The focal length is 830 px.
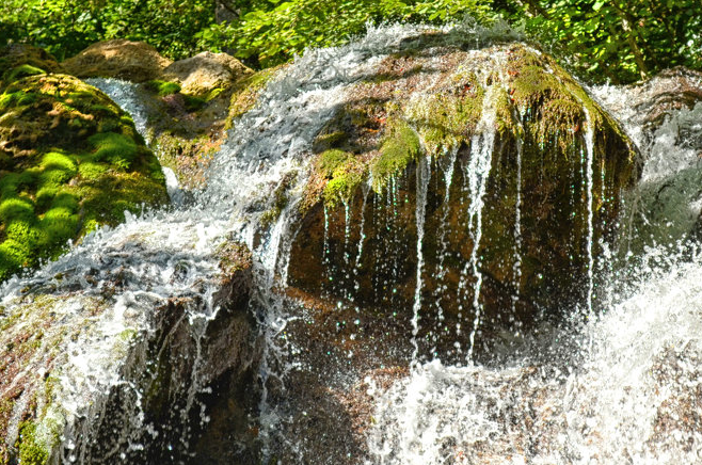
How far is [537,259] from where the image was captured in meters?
6.15

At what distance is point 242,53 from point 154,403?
6.54 meters

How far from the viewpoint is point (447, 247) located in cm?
603

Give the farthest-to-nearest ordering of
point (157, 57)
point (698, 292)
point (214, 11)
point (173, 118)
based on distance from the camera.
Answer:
point (214, 11) → point (157, 57) → point (173, 118) → point (698, 292)

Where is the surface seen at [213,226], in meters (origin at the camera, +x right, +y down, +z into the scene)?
(-0.94, -0.04, 5.80)

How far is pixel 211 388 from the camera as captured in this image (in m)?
4.70

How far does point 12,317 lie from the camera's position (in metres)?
4.65

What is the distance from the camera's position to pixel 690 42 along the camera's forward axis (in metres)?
9.80

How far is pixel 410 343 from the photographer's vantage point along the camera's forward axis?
5.84 m

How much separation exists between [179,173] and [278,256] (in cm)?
194

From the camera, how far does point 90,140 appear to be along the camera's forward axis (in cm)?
657

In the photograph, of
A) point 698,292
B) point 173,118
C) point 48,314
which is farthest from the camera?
point 173,118

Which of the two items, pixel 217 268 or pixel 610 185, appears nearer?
pixel 217 268

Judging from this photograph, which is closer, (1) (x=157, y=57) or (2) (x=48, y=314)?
(2) (x=48, y=314)

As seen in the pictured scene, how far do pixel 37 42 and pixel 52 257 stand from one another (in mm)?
7386

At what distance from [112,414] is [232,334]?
3.28 ft

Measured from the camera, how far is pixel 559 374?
5376 mm

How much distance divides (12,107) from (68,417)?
143 inches

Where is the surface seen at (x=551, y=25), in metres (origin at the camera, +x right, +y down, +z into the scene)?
(2.35, -2.42, 9.64)

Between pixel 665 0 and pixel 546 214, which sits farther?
pixel 665 0

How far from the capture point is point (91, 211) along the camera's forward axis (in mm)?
6004

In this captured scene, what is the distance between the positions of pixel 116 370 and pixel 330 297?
6.35 ft

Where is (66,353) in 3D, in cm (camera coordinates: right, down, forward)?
(-142, 61, 426)
